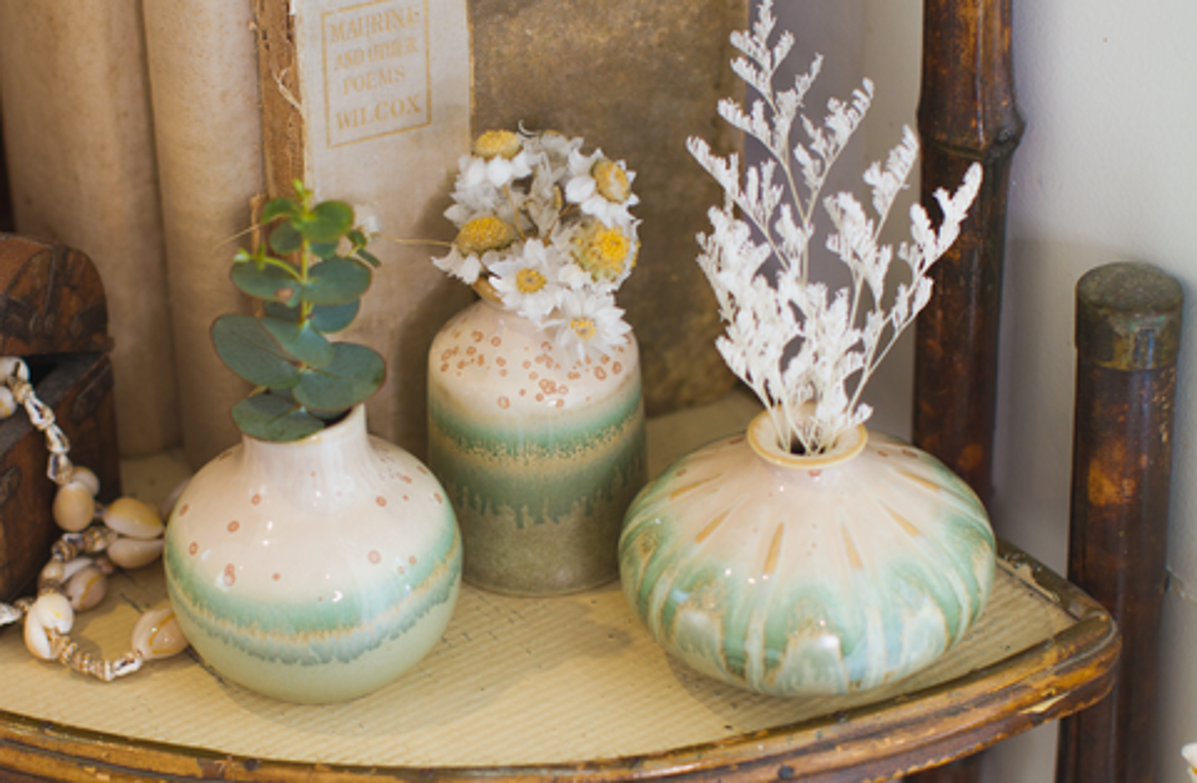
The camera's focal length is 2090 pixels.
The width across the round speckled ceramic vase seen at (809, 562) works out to 9.4 cm.
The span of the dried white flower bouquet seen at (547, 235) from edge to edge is 5.3 cm.
